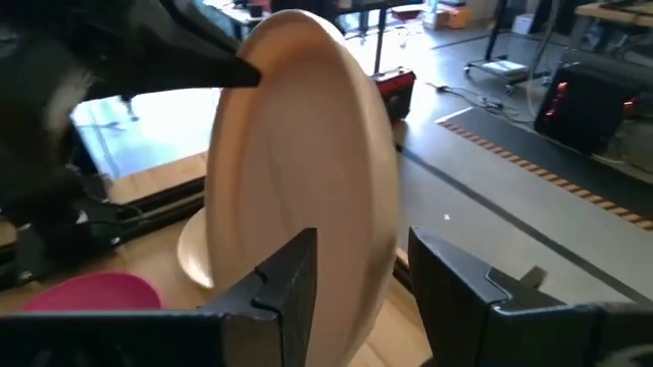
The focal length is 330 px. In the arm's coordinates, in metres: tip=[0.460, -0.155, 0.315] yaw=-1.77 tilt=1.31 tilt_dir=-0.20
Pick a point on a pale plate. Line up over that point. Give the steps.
Pale plate: pixel (302, 163)
Going straight down, the gripper lands at: (365, 239)
Gap right in the picture ≈ -0.027 m
Gap up in the picture ≈ 0.078 m
Picture right, in the arm's axes = (cos(yaw), sin(yaw)) = (cos(-1.77), sin(-1.77)) = (-0.198, -0.980)
Picture up, in the arm's axes = (-sin(yaw), cos(yaw)) = (0.980, -0.198)
Move = gap right × picture right + gap up × picture up = -0.027 × (-0.198, -0.980) + 0.078 × (0.980, -0.198) = (0.082, 0.011) m
Goal = tip + move = (0.460, -0.155) + (0.082, 0.011) = (0.542, -0.144) m
Distance to move = √(0.082² + 0.011²) = 0.083 m
Lined up to begin with (within 0.02 m)? 0.083 ≥ 0.02, so no
